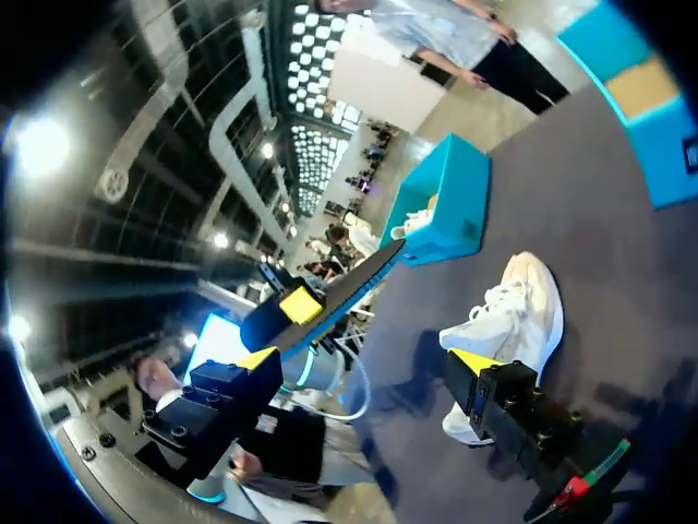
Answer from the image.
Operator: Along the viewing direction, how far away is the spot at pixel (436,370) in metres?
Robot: 0.46
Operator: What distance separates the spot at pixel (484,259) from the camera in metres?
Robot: 0.46
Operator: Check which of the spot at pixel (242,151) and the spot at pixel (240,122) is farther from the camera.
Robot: spot at pixel (242,151)
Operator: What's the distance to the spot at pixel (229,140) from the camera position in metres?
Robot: 4.47
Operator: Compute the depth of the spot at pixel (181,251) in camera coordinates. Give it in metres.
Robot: 4.60
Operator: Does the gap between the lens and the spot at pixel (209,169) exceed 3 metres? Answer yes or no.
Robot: yes
